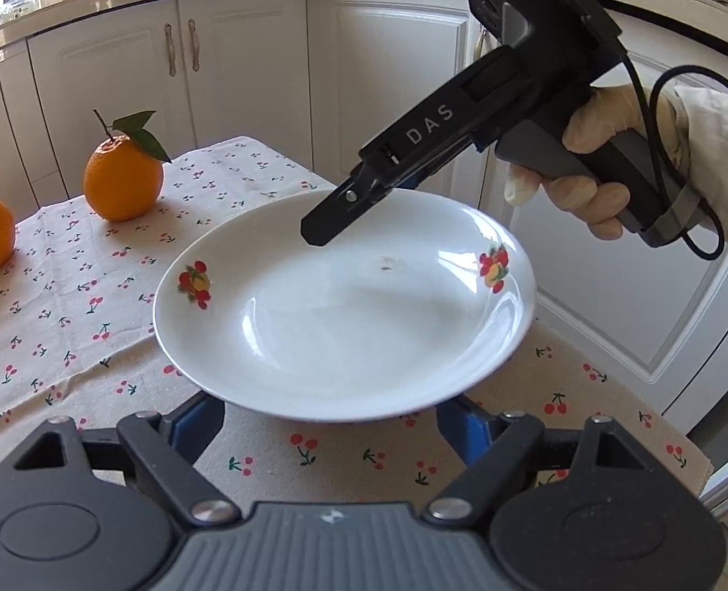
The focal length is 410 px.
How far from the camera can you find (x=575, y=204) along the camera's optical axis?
0.18 metres

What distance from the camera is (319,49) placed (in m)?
0.99

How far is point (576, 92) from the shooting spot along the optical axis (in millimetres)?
162

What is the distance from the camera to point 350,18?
2.767ft

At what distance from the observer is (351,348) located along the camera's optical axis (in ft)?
0.57

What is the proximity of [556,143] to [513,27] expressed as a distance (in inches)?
2.52

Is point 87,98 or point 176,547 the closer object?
point 176,547

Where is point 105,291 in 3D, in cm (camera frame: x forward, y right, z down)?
(26.0, -19.3, -0.3)

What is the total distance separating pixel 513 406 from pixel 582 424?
44 millimetres

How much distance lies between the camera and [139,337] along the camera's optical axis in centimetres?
22.9

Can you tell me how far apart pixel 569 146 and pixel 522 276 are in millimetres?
72

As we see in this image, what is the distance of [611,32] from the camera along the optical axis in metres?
0.12

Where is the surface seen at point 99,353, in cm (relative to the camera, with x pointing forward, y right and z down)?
(21.4, -16.6, 3.7)

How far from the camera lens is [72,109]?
0.69 meters

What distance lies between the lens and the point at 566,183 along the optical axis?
18.0 centimetres

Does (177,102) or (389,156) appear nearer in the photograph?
(389,156)

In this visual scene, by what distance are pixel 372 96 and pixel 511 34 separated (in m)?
0.84

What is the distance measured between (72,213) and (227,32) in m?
0.77

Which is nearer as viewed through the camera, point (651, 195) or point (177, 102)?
point (651, 195)

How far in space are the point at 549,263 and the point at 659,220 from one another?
0.64 metres

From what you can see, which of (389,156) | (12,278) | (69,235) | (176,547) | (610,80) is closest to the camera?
(176,547)

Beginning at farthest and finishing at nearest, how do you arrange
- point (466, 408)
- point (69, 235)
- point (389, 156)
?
point (69, 235), point (389, 156), point (466, 408)

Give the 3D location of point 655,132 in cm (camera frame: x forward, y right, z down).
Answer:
(14.6, 14.2, -7.7)
